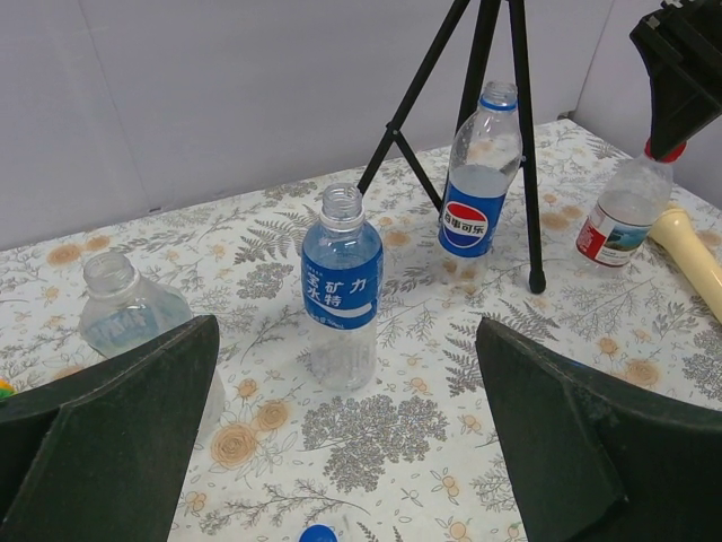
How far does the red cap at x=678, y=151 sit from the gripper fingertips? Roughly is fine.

44 cm

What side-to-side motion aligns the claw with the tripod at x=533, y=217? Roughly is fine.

right 19 cm

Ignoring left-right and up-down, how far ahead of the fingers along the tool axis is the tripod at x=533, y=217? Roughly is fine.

27 cm

